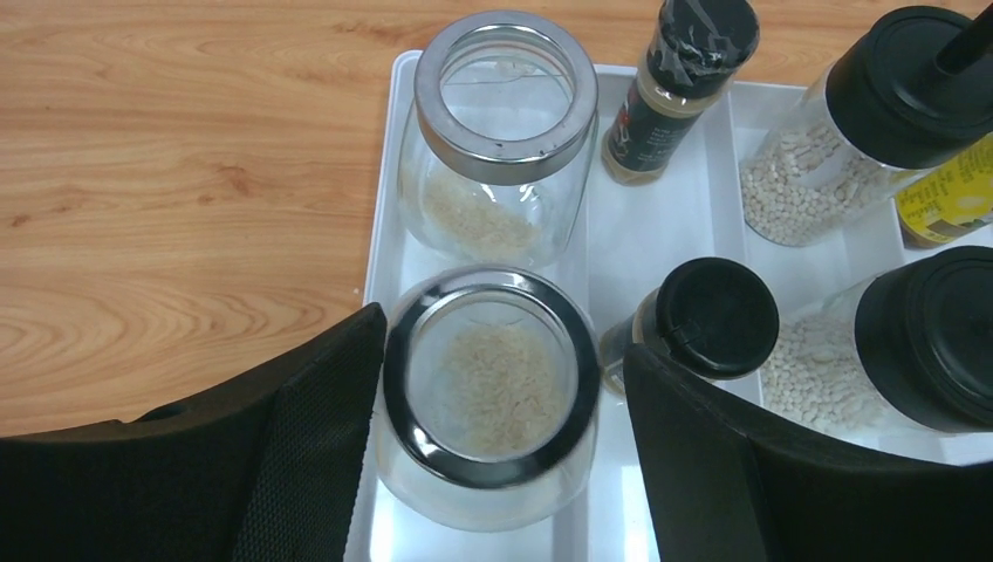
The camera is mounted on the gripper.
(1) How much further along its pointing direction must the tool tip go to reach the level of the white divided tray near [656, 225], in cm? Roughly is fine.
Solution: Around 13 centimetres to go.
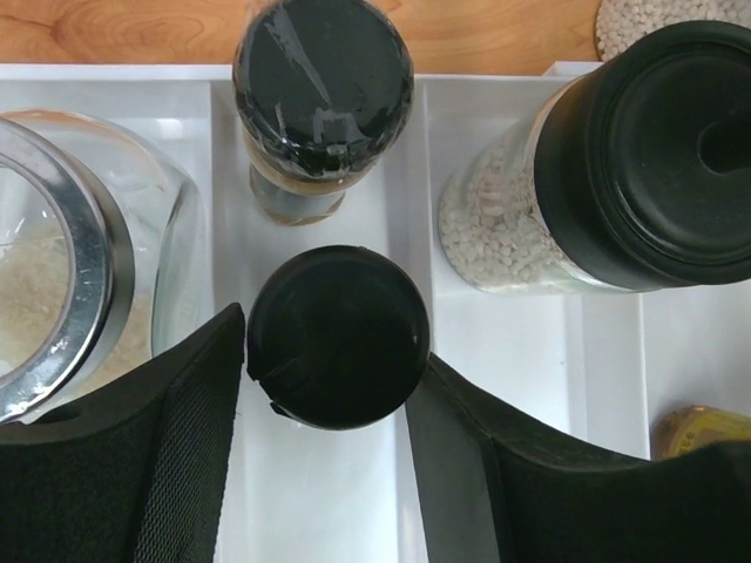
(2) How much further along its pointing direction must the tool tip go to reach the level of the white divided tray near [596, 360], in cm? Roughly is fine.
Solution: Around 4 centimetres to go.
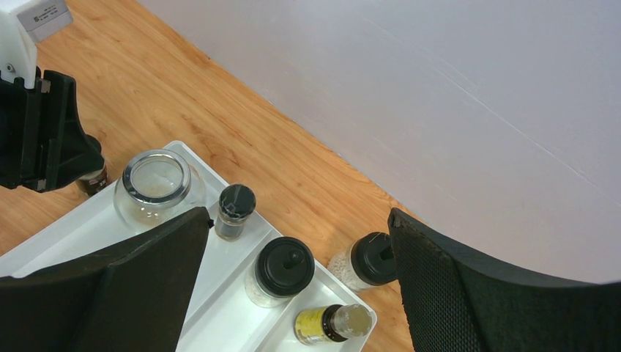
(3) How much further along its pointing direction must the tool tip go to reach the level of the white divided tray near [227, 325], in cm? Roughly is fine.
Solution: Around 3 centimetres to go.
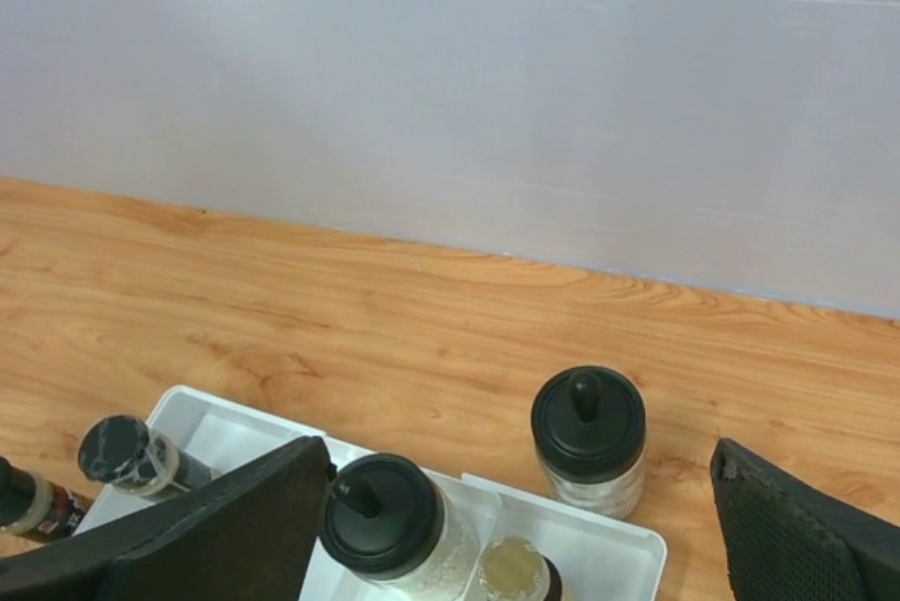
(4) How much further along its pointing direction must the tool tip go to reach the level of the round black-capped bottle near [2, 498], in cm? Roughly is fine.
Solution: Around 11 centimetres to go.
